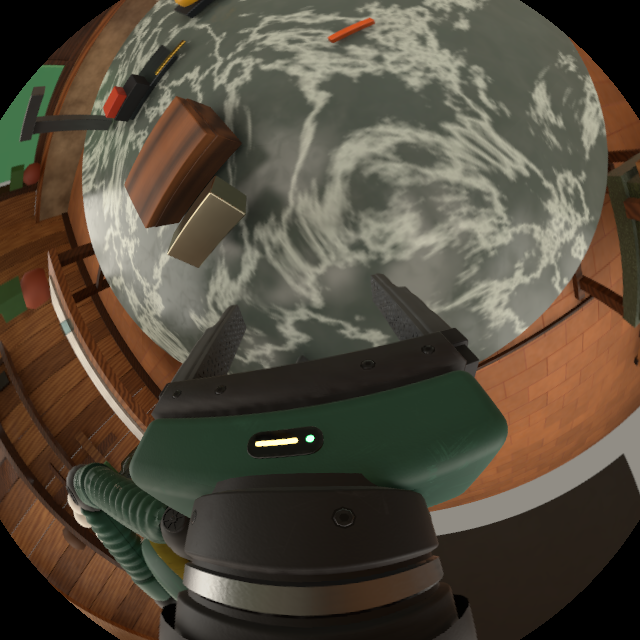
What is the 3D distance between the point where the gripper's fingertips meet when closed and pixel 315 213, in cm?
12.4

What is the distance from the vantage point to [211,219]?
199 mm

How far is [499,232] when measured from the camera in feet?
0.624

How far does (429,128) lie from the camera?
0.164m

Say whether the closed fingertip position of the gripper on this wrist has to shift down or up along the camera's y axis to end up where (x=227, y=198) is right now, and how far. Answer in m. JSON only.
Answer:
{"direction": "up", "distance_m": 0.106}

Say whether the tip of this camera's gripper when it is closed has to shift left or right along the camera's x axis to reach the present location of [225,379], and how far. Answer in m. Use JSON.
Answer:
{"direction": "left", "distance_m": 0.022}

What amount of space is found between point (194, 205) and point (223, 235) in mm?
50

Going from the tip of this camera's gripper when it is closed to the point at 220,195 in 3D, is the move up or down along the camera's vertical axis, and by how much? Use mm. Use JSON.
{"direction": "up", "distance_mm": 106}

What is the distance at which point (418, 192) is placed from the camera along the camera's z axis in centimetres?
20.3

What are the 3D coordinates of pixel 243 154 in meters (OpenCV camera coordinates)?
(-0.099, -0.214, 0.228)

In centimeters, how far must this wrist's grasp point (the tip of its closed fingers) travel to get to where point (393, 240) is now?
13.0

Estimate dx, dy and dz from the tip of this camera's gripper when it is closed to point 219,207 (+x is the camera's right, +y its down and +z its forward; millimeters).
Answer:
(-87, -96, 6)

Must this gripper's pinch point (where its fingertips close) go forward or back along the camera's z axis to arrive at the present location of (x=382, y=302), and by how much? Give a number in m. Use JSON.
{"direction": "back", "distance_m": 0.031}

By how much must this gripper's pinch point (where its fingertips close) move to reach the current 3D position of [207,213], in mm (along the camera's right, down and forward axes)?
(-101, -92, 7)

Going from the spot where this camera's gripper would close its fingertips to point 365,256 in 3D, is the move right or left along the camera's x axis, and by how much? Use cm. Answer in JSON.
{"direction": "right", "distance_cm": 6.4}

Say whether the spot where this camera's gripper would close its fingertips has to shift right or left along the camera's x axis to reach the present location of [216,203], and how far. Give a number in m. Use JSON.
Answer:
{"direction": "left", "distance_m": 0.089}

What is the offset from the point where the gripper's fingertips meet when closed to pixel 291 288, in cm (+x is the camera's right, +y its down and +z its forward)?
(-2.6, -2.7, 11.0)

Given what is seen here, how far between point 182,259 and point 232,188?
102 mm

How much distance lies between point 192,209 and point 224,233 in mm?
47

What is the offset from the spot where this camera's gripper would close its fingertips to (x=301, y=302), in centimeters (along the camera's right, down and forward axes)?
(-1.3, -0.9, 11.5)
